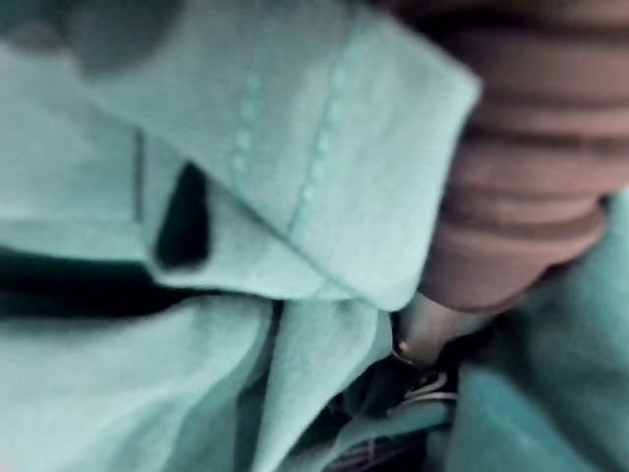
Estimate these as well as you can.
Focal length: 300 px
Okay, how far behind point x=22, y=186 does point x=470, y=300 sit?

3.2 cm

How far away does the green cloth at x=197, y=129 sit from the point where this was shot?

4.3 cm

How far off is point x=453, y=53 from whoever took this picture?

4.8 cm

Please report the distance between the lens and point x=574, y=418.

7.0 cm

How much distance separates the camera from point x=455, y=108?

4.3 cm

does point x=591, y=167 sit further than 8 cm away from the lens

no

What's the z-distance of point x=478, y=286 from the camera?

7.0 cm

